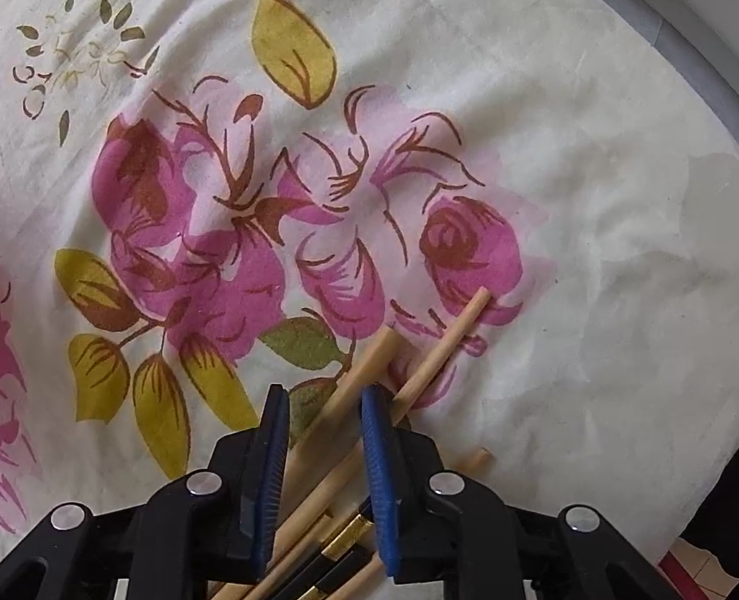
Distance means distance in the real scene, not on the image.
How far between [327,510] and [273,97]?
13.2 cm

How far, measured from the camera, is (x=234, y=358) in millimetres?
131

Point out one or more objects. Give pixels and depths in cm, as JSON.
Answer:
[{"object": "floral tablecloth", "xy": [618, 251], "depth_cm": 13.3}]

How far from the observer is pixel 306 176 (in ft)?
0.42

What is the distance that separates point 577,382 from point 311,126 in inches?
4.63

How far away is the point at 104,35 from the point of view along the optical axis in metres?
0.12

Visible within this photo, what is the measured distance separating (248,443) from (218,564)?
3.2 centimetres

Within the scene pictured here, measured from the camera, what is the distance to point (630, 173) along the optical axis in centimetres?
13.1

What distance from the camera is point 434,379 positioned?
0.13 metres

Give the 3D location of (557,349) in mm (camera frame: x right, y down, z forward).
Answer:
(60, 16, 134)

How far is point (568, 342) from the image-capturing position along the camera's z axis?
134 millimetres

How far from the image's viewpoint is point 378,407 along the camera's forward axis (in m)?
0.11

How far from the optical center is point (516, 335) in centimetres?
13.3

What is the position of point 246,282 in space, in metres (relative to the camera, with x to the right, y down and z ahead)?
(-0.037, -0.005, 0.130)
